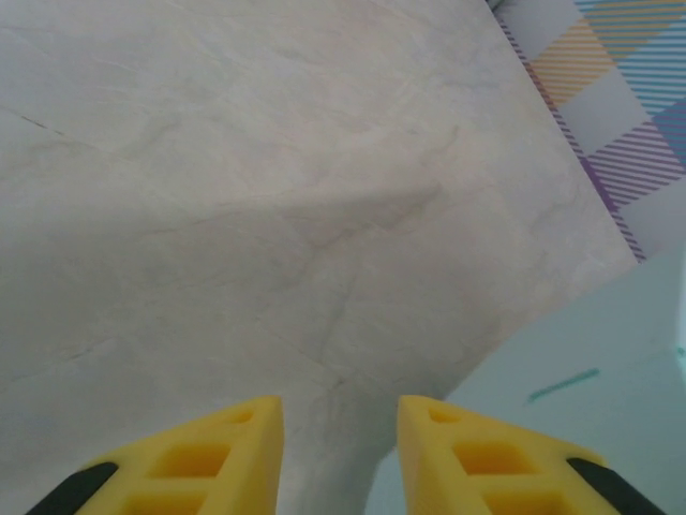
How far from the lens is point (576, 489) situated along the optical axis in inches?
2.23

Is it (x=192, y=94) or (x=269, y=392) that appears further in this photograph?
(x=192, y=94)

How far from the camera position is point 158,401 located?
17.9 centimetres

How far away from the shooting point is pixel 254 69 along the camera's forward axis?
11.65 inches

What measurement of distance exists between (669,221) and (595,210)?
129 millimetres

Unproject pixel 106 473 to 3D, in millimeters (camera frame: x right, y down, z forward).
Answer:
(-34, 32, 62)

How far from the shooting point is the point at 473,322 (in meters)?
0.31

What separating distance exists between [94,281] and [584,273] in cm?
44.0

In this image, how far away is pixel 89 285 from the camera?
0.18m

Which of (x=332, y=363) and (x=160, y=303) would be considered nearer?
(x=160, y=303)

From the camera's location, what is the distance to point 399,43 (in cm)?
42.2

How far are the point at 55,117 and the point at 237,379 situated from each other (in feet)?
0.52

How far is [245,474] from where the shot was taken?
62 mm

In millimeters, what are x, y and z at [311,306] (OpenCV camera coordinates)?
(-15, 27, 240)

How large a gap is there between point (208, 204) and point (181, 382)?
9.6cm

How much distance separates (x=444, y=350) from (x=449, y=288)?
50mm

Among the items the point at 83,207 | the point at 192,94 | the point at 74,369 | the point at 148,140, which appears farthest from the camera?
the point at 192,94

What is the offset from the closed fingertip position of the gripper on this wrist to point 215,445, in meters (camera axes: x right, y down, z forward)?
(-0.021, -0.003, -0.022)

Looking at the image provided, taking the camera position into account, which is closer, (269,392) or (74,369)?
(74,369)

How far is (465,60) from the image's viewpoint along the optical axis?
0.49 m

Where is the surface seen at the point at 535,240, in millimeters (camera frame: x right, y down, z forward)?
(192, -17, 405)

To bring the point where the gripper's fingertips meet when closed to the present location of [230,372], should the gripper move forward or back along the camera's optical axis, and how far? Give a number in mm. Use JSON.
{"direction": "forward", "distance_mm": 108}

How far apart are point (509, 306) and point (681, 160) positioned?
15.44 inches

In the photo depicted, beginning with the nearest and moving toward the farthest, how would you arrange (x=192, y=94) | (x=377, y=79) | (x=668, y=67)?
(x=192, y=94) → (x=377, y=79) → (x=668, y=67)

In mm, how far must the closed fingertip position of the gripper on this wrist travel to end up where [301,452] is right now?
126

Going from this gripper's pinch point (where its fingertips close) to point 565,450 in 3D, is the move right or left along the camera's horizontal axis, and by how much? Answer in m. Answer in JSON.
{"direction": "right", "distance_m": 0.036}

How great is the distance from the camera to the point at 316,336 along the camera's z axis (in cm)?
23.4
